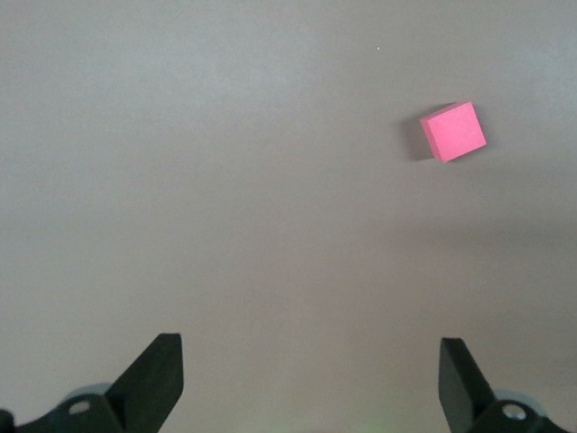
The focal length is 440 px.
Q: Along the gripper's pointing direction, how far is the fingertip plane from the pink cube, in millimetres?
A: 405 millimetres
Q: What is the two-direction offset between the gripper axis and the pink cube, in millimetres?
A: 154 millimetres right, then 113 millimetres up
